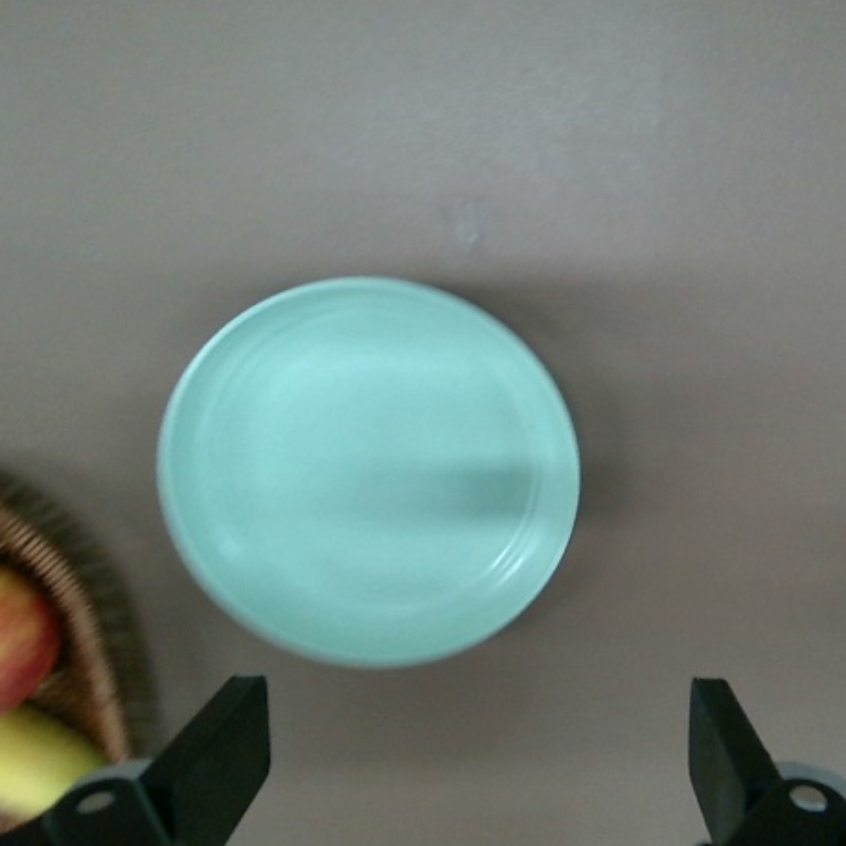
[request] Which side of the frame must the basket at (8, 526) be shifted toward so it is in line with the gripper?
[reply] right
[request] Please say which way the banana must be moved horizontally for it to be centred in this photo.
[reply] right
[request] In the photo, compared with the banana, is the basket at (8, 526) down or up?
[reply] up
